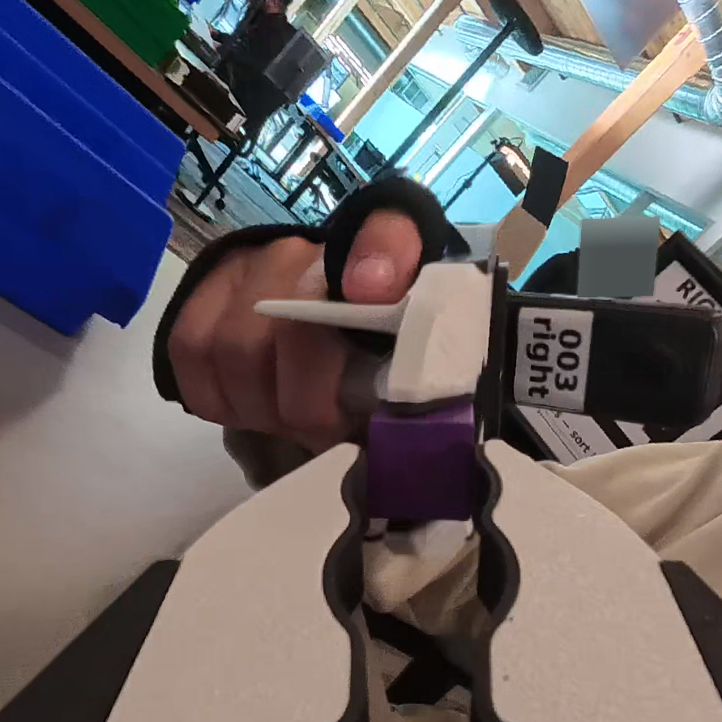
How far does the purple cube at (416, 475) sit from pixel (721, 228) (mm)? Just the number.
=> 5449
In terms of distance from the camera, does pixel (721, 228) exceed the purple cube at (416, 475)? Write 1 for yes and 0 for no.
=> 1
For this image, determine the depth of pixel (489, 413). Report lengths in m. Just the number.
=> 0.224
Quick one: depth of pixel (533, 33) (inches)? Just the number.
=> 145.5
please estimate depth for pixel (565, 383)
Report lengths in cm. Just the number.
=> 25.4
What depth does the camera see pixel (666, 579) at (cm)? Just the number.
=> 8.2
